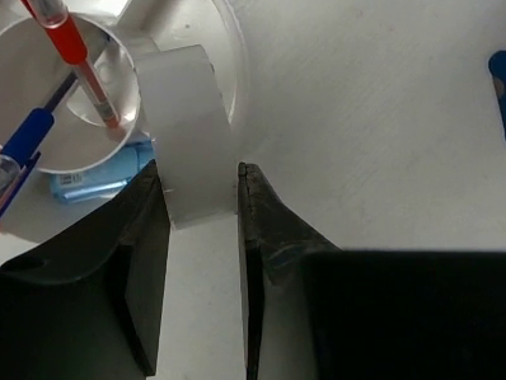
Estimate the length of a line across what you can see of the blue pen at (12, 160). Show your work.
Actual span ≈ 1.2 cm
Opposite edges: (0, 151), (28, 172)
Span in pixels = √((28 − 0)² + (172 − 151)²) = 35 px
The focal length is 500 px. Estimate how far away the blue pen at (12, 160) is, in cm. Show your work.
Depth = focal length × actual span / span in pixels = 500 × 1.2 / 35 = 17.1 cm
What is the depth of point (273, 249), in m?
0.082
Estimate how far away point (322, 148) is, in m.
0.316
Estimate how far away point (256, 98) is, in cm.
31.0
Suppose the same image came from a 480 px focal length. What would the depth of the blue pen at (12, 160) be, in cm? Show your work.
Depth = focal length × actual span / span in pixels = 480 × 1.2 / 35 = 16.5 cm
